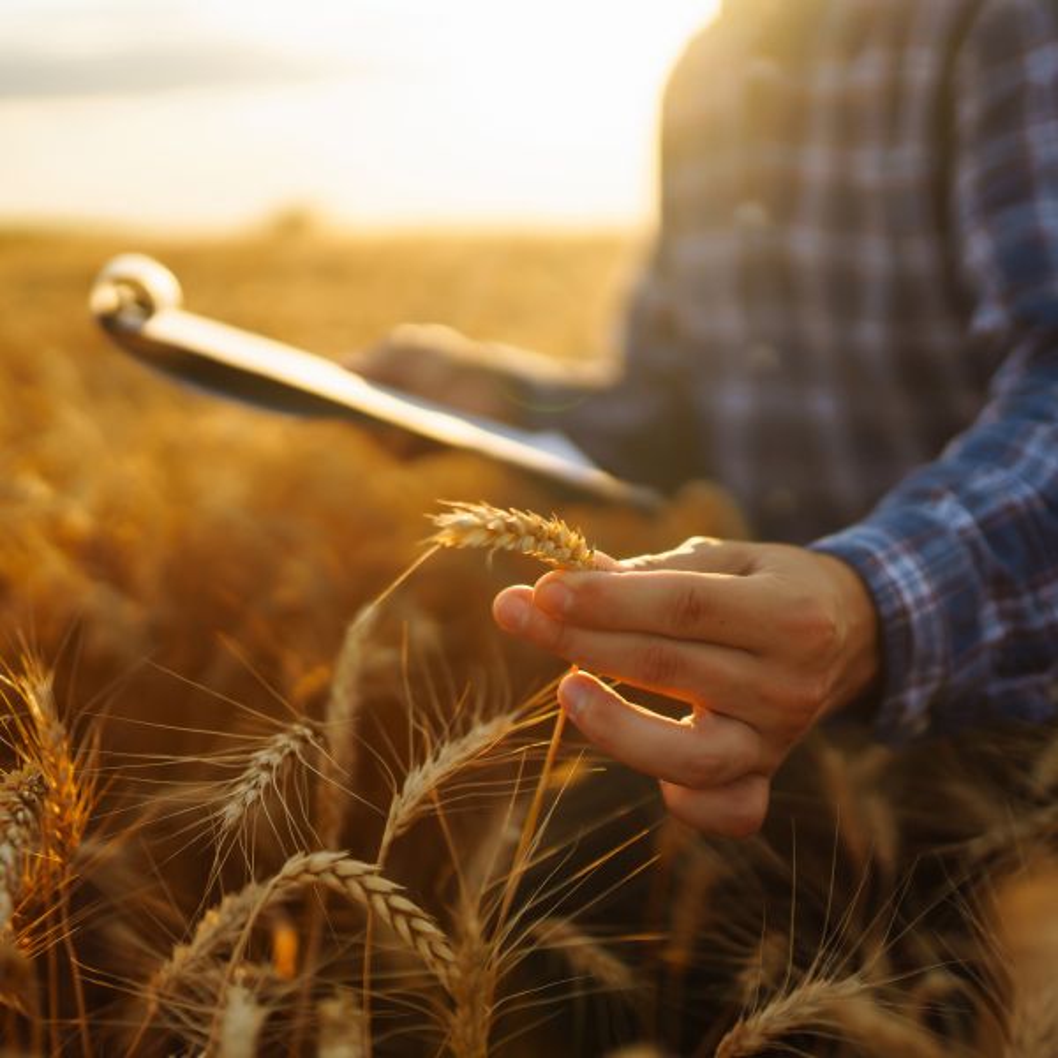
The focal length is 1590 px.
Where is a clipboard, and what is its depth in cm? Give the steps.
Position in the image: (316, 381)
Opposite edges: (89, 302), (660, 503)
Apparent size = √((660 - 89)² + (503 - 302)²) = 605 px
True size ≈ 28.0 cm
Distance from the camera = focal length · true size / apparent size = 1590 · 28.0 / 605 = 73.6 cm
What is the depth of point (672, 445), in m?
1.000
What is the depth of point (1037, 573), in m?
0.547
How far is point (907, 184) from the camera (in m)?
0.736
